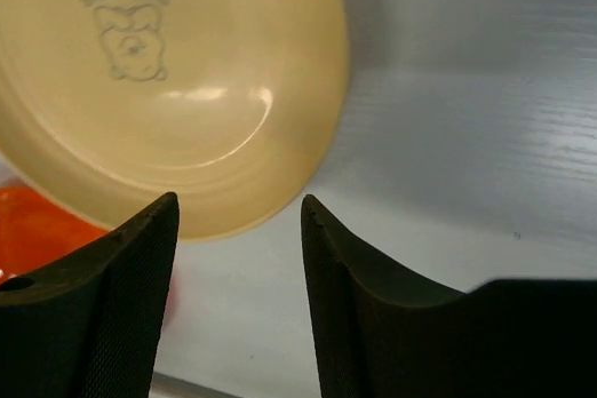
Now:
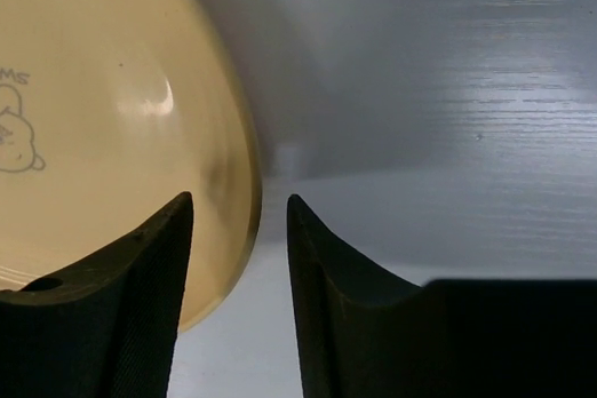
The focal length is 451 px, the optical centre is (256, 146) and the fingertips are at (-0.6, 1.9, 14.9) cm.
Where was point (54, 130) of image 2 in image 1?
[180, 47]
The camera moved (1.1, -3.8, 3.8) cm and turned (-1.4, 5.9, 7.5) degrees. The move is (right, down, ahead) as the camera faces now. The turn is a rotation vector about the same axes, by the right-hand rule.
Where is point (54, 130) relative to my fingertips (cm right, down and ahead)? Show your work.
In image 1: (180, 47)
Lens distortion: small
Corrected for the turn = (180, 47) rotated by (1.4, -5.9, -7.5) degrees = (117, 47)
Parallax in y = 47 − 130 = -83 px
Pixels from centre = 47 − 146 = -99 px
Depth = (focal length × move down − pixels from centre × move ahead) / parallax = (451 × (-3.8) − (-99) × 3.8) / (-83) = (-1713.8 − (-376.2)) / (-83) = -1337.6 / (-83) = 16.1 cm
Right of the camera = (x − centre x) × depth / focal length = (54 − 256) × 16.1 / 451 = -7.2 cm
Down from the camera = (y − centre y) × depth / focal length = (130 − 146) × 16.1 / 451 = -0.6 cm
From the fingertips = (right, down, depth) − fingertips = (-7.2, -0.6, 16.1) − (-0.6, 1.9, 14.9) = (-6.6, -2.5, 1.2) cm
Between the fingers? no
